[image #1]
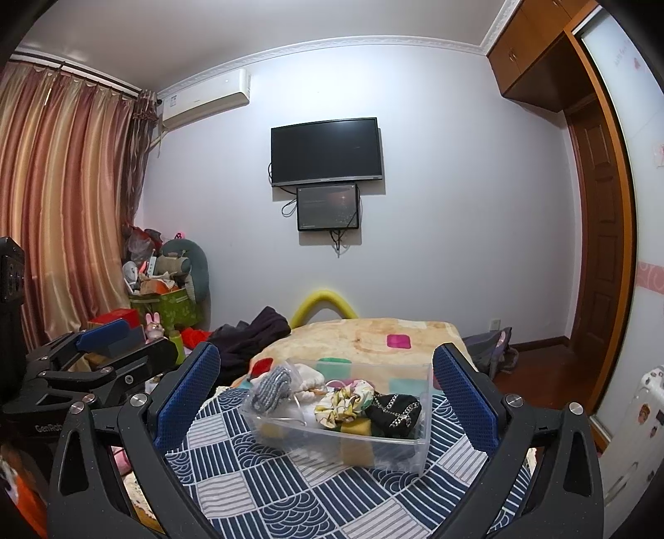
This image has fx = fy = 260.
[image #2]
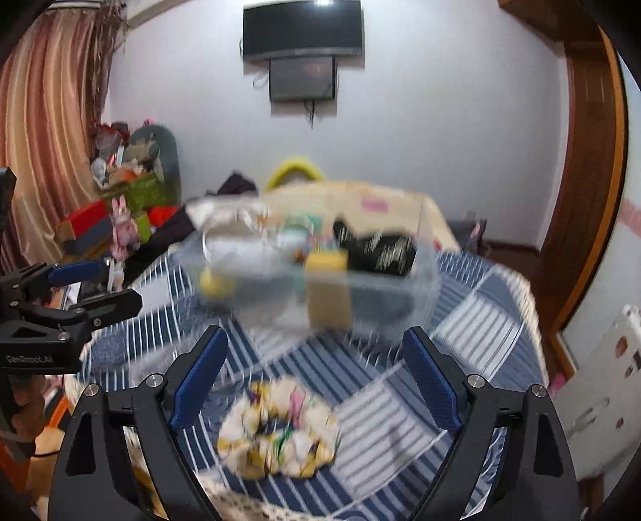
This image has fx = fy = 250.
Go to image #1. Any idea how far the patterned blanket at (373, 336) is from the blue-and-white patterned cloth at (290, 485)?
Close to 2.3 ft.

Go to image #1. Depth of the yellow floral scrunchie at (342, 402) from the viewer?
I'd estimate 0.9 ft.

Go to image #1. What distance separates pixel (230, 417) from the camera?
Its depth is about 1.3 ft.

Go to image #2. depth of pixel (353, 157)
Looks like 4.7 ft.

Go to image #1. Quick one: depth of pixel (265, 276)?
About 5.8 ft.

